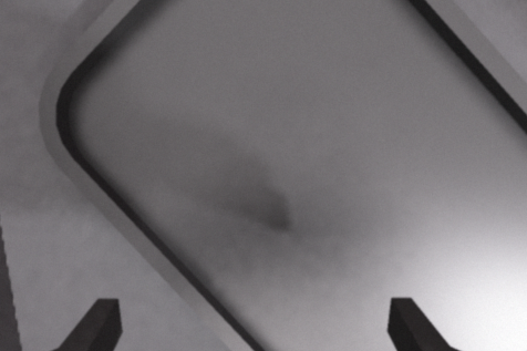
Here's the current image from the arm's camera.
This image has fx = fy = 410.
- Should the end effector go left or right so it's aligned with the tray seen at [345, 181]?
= right
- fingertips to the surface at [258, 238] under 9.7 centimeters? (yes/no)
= Yes
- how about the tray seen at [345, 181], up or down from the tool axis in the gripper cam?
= up
